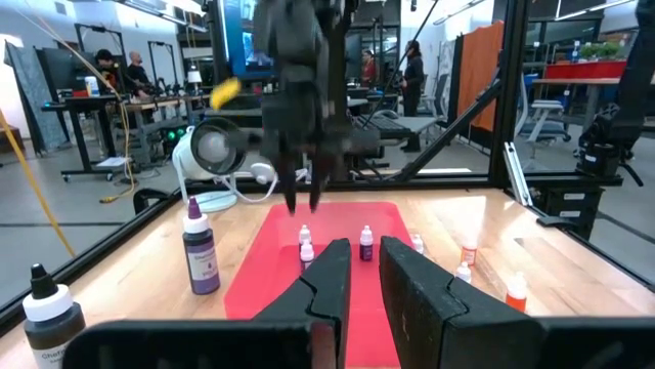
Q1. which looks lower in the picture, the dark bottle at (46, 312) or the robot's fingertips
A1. the dark bottle at (46, 312)

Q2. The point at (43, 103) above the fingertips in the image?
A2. yes

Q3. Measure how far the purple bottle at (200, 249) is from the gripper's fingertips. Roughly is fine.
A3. 33 centimeters

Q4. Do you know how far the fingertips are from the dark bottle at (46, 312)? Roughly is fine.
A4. 28 centimeters

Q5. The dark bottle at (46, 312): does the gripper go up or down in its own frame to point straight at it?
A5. down

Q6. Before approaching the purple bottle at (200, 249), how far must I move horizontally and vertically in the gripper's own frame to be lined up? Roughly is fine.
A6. left 16 centimeters / down 15 centimeters

